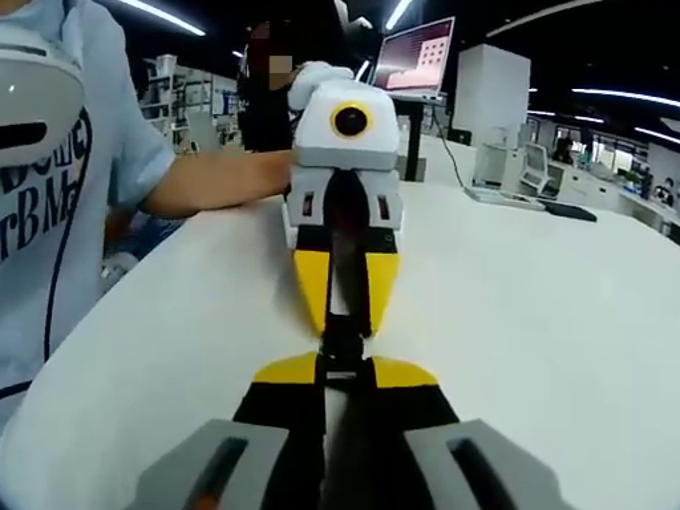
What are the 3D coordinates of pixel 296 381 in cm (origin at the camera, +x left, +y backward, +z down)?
(1.5, -8.9, 4.4)

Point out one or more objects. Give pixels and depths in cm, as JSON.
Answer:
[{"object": "monitor", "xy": [415, 57], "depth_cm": 60.1}, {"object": "buckle", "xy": [343, 344], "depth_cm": 13.5}]

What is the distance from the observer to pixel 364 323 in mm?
149

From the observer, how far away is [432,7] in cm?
257.5

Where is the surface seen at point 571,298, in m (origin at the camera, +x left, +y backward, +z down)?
(-0.195, -0.174, 0.041)

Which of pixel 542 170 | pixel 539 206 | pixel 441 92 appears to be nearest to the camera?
pixel 539 206

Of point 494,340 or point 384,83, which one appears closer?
point 494,340

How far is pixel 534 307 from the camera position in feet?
0.548

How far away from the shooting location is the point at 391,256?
6.67 inches

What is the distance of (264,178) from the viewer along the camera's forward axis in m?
0.310

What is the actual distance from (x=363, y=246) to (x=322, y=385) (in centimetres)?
9.7

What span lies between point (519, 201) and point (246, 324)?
18.96 inches

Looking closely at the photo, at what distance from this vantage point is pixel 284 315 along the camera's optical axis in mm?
161

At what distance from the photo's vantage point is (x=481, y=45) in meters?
3.106

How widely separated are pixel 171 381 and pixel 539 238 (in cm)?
39.3

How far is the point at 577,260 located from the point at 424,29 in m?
0.708

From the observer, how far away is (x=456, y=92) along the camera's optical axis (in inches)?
160.28

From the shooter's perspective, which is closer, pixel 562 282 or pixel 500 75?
pixel 562 282
